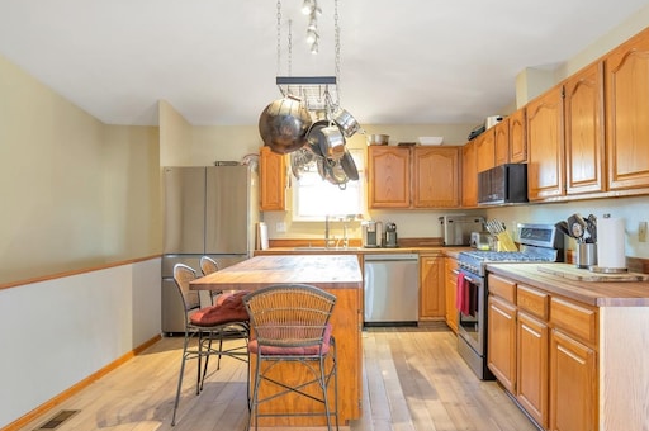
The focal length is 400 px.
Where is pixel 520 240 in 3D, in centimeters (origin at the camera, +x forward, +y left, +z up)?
(362, -184, -23)

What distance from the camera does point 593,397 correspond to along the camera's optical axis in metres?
1.67

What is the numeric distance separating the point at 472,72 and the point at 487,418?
116 inches

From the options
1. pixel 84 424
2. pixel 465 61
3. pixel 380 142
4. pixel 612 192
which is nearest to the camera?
pixel 612 192

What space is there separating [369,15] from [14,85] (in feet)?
10.5

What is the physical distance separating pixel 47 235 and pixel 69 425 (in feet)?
7.52

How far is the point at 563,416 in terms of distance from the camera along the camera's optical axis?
1953 mm

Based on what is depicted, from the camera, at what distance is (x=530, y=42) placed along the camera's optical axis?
10.0 feet

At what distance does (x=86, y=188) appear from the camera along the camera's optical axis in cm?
492

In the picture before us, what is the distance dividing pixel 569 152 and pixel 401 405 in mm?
2016

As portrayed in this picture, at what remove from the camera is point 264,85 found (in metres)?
4.18

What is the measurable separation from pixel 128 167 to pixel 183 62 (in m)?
2.05

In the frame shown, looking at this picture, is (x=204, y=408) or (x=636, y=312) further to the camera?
(x=204, y=408)

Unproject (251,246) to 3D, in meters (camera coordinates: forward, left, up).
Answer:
(4.61, 0.81, -0.35)

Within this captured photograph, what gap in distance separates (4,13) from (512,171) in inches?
161

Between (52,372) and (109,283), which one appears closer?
(52,372)

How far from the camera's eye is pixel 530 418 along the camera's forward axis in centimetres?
243

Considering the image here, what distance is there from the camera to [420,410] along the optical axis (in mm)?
2642

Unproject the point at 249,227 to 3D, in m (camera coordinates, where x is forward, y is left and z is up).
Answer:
(4.51, 0.82, -0.13)

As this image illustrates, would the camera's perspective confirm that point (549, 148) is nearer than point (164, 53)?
Yes

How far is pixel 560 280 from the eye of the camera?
6.95ft

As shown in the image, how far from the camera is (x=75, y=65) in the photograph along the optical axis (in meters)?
3.88

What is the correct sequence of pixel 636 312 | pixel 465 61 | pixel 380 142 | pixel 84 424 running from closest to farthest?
1. pixel 636 312
2. pixel 84 424
3. pixel 465 61
4. pixel 380 142
